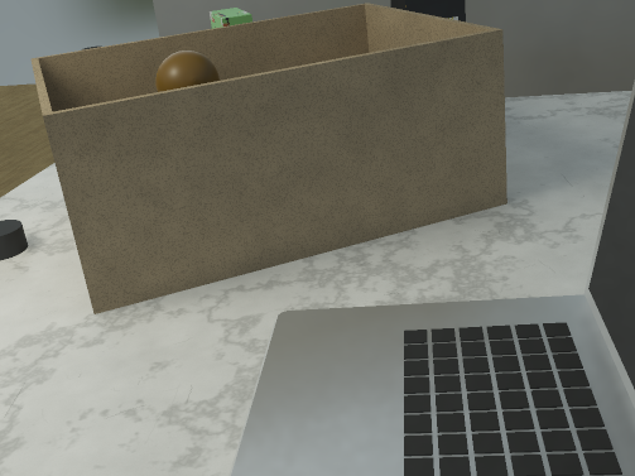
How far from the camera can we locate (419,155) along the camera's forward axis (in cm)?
71.0

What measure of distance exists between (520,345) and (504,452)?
10.6 cm

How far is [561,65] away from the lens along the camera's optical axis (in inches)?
51.08

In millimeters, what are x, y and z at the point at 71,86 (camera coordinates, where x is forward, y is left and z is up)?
(863, 271, 167)

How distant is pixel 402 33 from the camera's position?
87.2cm

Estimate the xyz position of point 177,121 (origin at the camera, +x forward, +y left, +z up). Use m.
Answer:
(0.621, 0.111, 0.092)

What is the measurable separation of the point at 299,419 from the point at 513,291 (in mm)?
222

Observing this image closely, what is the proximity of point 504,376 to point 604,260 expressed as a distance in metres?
0.113

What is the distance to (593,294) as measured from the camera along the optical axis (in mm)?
539

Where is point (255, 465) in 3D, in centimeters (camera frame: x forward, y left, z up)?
(43.8, 3.4, -12.6)

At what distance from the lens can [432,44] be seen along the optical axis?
2.217 feet

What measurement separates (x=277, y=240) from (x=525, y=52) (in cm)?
79.0

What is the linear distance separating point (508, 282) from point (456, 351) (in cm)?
12.7

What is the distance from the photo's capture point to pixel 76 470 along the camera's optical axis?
0.472m

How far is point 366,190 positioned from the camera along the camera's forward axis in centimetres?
70.3

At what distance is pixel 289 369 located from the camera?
0.521 meters

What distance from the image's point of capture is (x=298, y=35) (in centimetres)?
93.3
